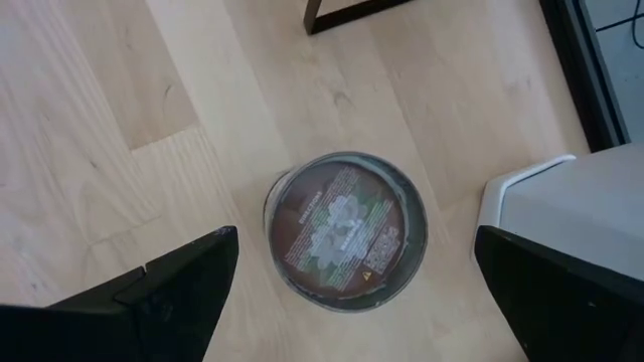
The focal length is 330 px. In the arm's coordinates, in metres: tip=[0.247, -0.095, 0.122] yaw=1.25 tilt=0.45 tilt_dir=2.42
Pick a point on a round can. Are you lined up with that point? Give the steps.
Round can: at (345, 221)
Where the gripper would land: (326, 227)
Error right in the image ≈ 0.009 m
Error up in the image ≈ 0.003 m
Image right, in the arm's axes = (cos(yaw), sin(yaw)) = (cos(1.25), sin(1.25)) = (0.315, 0.949)
Image up, in the arm's axes = (-sin(yaw), cos(yaw)) = (-0.949, 0.315)
Move = error right × image right + error up × image up = 0.009 × (0.315, 0.949) + 0.003 × (-0.949, 0.315) = (0.000, 0.009) m
Target = tip + move = (0.247, -0.095) + (0.000, 0.009) = (0.247, -0.086) m
Length of the move = √(0.000² + 0.009²) = 0.009 m
Lined up (within 0.02 m)? 0.009 < 0.02, so yes
